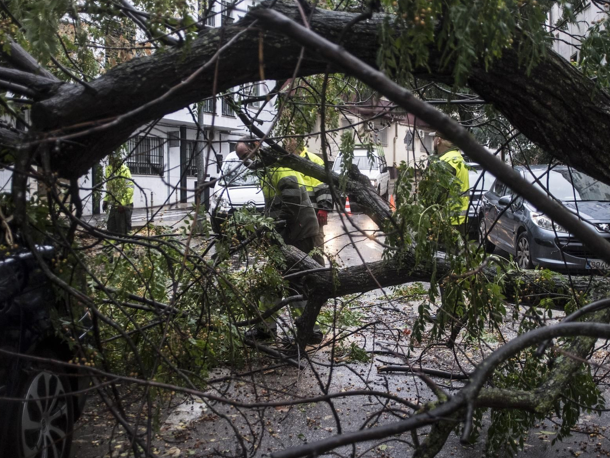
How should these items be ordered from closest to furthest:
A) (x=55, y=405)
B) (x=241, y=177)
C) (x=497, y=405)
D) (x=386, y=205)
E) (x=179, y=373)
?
(x=497, y=405), (x=179, y=373), (x=55, y=405), (x=241, y=177), (x=386, y=205)

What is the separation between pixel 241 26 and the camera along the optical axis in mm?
2822

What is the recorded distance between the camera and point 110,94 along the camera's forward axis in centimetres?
300

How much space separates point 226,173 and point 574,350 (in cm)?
240

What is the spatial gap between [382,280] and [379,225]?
81cm

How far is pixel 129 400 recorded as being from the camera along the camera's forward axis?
444 centimetres

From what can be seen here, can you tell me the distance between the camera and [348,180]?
571 cm

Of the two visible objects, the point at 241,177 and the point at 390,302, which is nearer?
the point at 390,302

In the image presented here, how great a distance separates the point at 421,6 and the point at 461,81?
45 cm

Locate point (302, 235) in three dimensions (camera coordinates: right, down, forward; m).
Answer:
(-0.03, 0.06, 6.91)

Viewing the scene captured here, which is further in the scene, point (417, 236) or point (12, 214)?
point (417, 236)

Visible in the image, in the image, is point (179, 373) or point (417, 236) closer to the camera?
point (179, 373)

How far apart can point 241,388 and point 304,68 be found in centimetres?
295

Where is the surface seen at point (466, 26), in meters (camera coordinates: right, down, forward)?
(0.62, -0.77, 2.58)

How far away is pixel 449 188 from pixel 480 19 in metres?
1.64

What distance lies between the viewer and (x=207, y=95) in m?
3.20

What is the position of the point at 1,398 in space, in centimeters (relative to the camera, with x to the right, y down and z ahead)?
(-108, 60, 237)

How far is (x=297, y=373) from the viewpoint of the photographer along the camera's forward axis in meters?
5.84

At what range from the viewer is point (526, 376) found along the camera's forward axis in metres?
3.73

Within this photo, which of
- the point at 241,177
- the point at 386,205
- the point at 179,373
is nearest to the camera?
the point at 179,373

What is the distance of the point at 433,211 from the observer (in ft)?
13.4

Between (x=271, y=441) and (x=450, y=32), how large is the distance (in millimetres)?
2669

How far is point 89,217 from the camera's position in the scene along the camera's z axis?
14.1 ft
